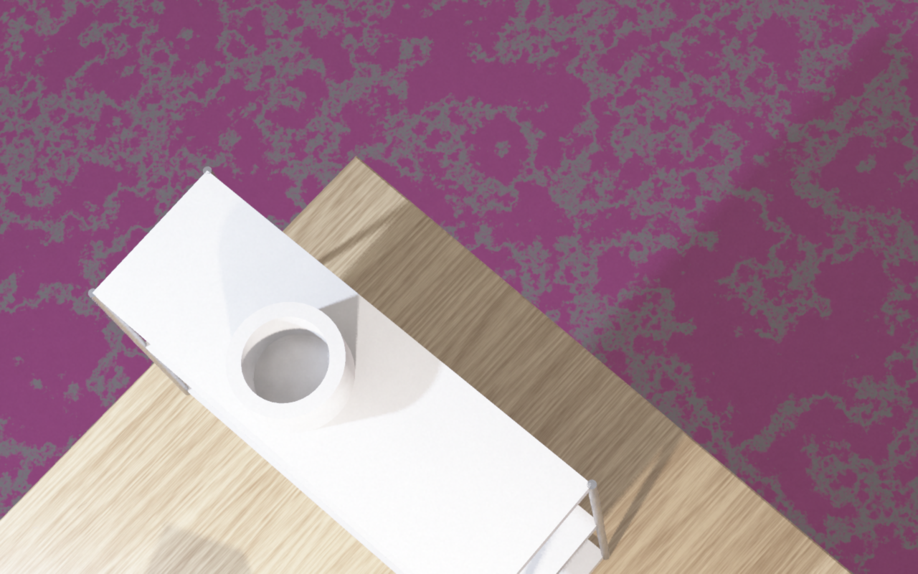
depth of the point at (551,3): 3.03 m.
the point at (169,204) depth from viewpoint: 2.99 m.
camera depth of the point at (384,317): 1.53 m.
the point at (592,543) depth from viewpoint: 1.76 m.
estimated depth of the point at (470,520): 1.46 m.
